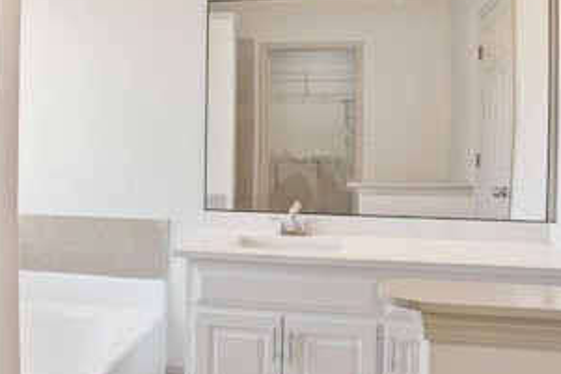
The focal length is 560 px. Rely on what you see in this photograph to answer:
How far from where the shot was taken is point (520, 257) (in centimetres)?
240

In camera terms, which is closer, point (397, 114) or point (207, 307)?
point (207, 307)

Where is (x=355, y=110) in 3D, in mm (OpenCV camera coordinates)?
(340, -375, 2767)

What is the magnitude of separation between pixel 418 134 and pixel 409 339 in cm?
96

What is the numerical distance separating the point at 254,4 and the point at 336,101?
2.07ft

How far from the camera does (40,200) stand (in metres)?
2.85

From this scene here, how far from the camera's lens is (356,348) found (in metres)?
2.32

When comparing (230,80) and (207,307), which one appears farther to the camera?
(230,80)

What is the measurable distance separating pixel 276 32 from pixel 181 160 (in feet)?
2.63

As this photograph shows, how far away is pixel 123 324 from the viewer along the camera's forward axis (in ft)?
8.71

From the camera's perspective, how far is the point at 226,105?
279 cm

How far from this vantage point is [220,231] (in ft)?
9.15

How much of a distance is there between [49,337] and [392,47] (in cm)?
218

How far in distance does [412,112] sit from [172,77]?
118 cm

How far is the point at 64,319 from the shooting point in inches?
106

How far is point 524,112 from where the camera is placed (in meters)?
2.73

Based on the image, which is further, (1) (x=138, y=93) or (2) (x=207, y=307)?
(1) (x=138, y=93)

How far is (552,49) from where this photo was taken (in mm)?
2711

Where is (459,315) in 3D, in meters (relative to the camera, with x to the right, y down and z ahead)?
(0.28, 0.21, 1.01)

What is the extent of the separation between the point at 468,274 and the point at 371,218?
2.12 feet

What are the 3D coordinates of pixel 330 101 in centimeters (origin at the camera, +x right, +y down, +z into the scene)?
(23, -42, 276)
